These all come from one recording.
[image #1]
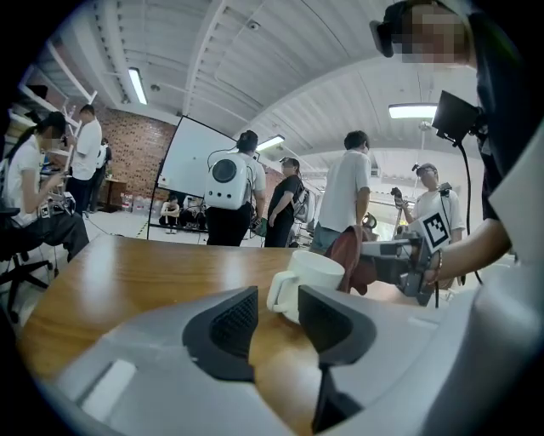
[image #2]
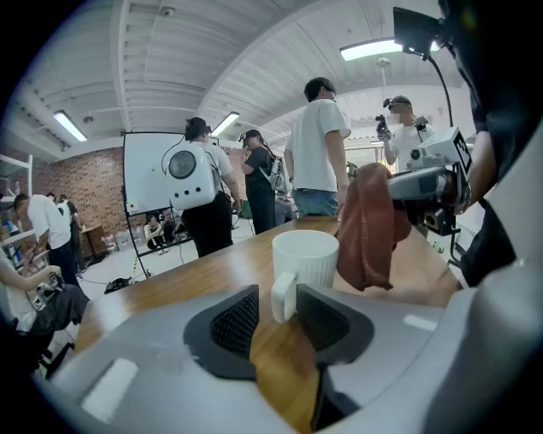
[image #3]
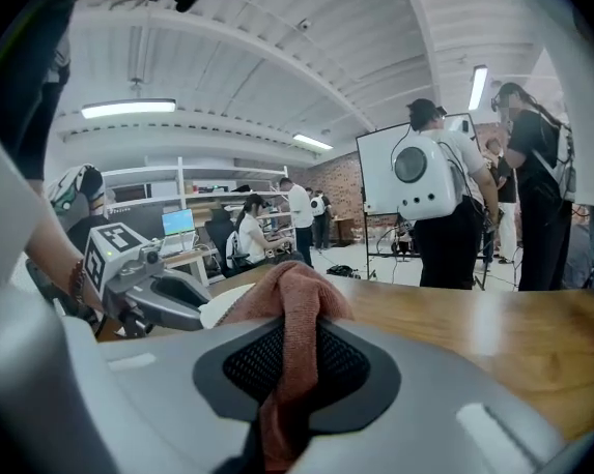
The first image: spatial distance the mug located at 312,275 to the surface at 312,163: 12.9 feet
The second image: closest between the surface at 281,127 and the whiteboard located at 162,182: The whiteboard located at 162,182
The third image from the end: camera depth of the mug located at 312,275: 0.5 feet
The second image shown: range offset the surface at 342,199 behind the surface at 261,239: 0.5 feet
